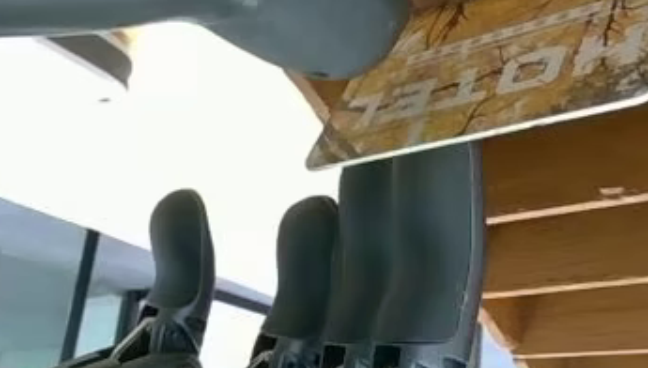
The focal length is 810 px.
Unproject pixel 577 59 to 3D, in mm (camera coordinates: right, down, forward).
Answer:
(31, -15, 98)

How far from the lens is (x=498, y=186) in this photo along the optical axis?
0.552ft

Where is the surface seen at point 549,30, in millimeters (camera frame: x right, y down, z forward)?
(30, -20, 107)

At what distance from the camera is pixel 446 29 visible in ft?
0.412

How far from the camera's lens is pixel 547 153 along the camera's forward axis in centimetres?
16.3

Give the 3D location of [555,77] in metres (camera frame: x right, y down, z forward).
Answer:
(0.028, -0.013, 0.098)

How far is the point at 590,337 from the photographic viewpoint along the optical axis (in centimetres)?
18.9

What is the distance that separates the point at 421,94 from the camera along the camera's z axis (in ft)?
0.374

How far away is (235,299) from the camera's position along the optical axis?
3.654 metres

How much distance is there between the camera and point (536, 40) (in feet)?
0.351

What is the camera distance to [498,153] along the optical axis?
17.2 centimetres

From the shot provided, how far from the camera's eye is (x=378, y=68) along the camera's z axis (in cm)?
12.8
